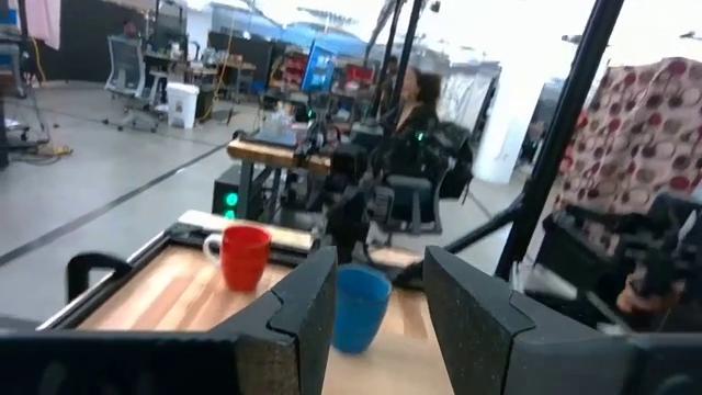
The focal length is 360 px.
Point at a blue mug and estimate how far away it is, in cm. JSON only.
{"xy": [364, 286], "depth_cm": 51.1}
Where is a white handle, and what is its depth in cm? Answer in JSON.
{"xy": [211, 256], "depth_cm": 68.8}
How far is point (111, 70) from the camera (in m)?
4.866
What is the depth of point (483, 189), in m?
5.079
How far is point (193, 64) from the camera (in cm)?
526.0
